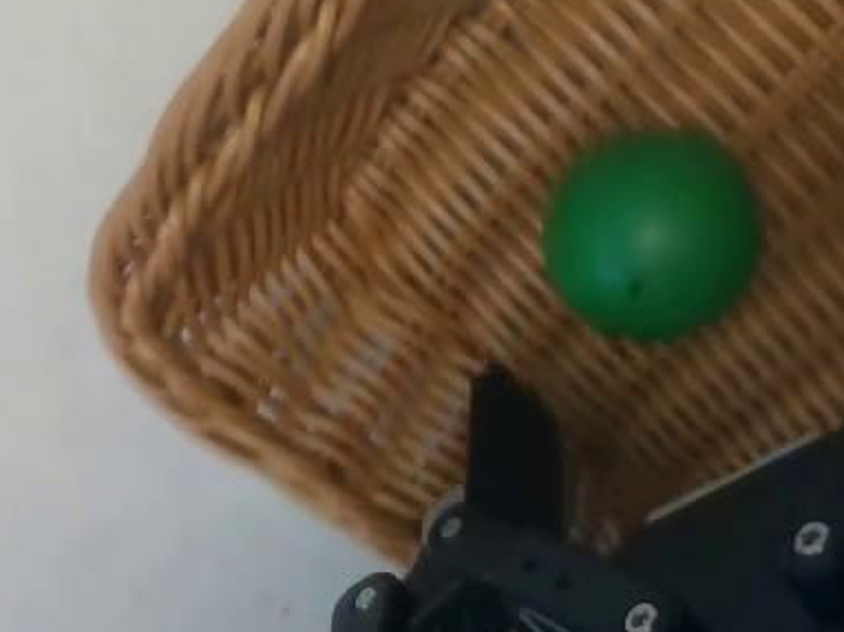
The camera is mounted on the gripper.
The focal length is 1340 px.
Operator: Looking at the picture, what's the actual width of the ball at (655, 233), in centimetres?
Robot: 4.5 centimetres.
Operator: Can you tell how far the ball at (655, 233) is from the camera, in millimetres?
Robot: 261 millimetres.
